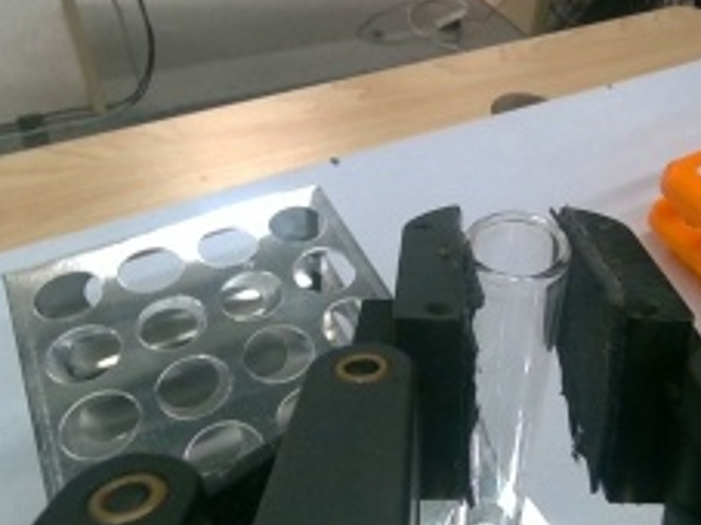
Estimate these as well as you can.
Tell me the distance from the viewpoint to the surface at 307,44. About 1842 millimeters
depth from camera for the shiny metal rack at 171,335 About 195 millimeters
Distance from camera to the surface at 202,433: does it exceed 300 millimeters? Nope
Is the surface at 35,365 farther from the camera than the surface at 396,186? Nope
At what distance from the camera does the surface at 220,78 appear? About 1718 millimeters
